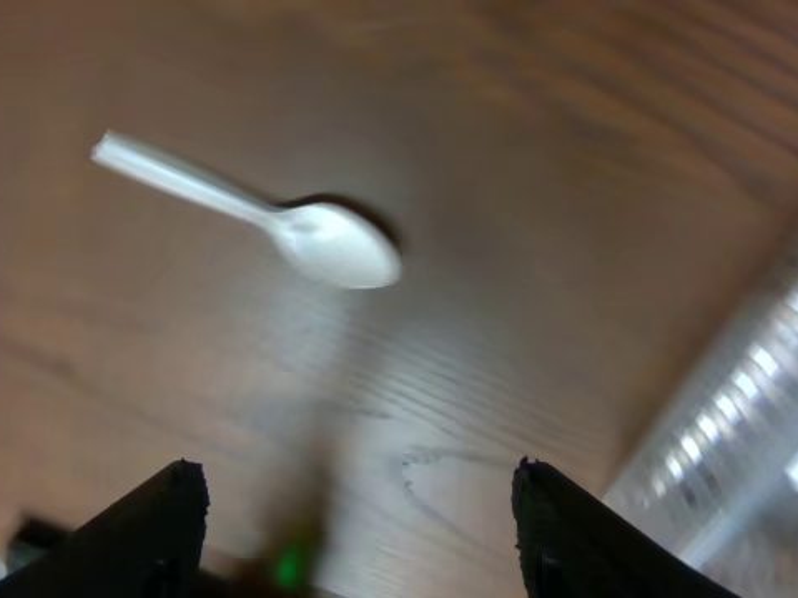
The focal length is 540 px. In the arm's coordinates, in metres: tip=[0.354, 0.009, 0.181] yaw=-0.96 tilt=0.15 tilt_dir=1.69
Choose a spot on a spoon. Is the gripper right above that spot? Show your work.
Spoon: pixel (333, 243)
Where the gripper would land: (402, 224)
Error right in the picture: about -0.034 m
Error up in the picture: about -0.010 m
Picture right, in the arm's axes = (cos(yaw), sin(yaw)) = (cos(-0.96), sin(-0.96)) = (0.574, -0.819)
Picture up, in the arm's axes = (-sin(yaw), cos(yaw)) = (0.819, 0.574)
Move = error right * picture right + error up * picture up = -0.034 * (0.574, -0.819) + (-0.010) * (0.819, 0.574) = (-0.028, 0.022) m
Goal = tip + move = (0.354, 0.009) + (-0.028, 0.022) = (0.326, 0.031) m
Distance to move = sqrt((-0.028)^2 + 0.022^2) = 0.036 m
Lined up (within 0.02 m)? 0.036 >= 0.02, so no
